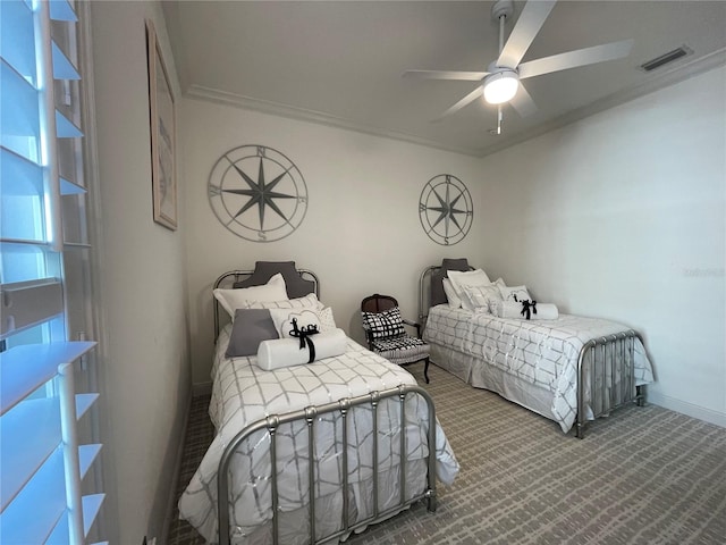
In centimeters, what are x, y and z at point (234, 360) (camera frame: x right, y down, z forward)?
(-80, 55, 179)

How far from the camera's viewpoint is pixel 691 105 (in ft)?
7.67

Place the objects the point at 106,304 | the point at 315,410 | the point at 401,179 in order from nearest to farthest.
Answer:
the point at 106,304 < the point at 315,410 < the point at 401,179

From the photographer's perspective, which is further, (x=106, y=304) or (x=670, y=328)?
(x=670, y=328)

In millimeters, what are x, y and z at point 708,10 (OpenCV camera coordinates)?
(2127, -1610, 1772)

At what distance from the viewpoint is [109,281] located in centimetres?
82

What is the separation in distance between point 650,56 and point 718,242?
59.8 inches

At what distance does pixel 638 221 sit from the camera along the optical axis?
2656mm

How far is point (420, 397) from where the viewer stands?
1538 millimetres

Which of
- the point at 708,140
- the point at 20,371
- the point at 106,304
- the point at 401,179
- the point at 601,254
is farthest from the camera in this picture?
the point at 401,179

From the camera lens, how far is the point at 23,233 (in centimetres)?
47

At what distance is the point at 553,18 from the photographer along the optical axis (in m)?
1.83

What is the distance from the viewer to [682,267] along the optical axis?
239cm

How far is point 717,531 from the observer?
1.42m

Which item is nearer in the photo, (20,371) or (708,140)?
(20,371)

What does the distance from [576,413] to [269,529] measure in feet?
7.19

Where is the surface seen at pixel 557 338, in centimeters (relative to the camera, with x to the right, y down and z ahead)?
(154, 53, 228)

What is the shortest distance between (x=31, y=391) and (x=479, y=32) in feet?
8.73

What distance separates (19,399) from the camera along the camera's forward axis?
0.32m

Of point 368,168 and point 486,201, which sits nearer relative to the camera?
point 368,168

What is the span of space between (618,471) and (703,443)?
0.86 metres

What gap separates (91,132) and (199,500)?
4.33ft

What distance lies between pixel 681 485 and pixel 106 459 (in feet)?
9.25
